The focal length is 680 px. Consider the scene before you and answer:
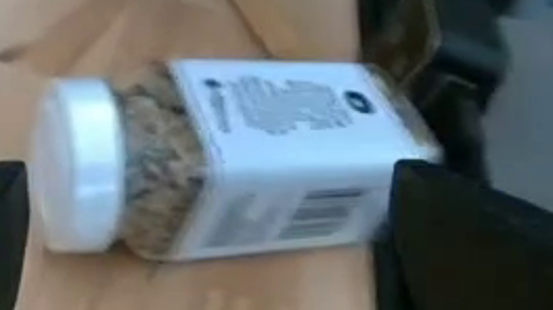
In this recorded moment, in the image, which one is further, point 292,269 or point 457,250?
point 292,269

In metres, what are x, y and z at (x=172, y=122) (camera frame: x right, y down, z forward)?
(-0.026, -0.008, 0.167)

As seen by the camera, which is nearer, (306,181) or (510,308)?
(510,308)

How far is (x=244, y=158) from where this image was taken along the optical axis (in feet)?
0.55

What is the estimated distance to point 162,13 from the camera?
0.874 feet

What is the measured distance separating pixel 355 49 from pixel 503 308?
221 millimetres

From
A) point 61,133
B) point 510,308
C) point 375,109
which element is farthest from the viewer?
point 375,109

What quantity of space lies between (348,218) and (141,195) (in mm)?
63

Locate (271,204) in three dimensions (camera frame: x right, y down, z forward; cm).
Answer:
(-0.2, 1.2, 17.9)

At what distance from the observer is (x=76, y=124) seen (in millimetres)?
157

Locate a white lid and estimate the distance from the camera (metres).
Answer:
(80,166), 0.155 metres

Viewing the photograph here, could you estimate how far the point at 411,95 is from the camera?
9.05 inches

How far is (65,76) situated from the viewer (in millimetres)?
223

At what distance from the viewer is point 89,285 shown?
0.18 metres

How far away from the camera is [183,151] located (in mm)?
165

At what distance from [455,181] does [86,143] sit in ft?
0.29

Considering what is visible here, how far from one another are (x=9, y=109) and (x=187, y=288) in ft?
0.26

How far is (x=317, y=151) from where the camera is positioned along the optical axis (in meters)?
0.18
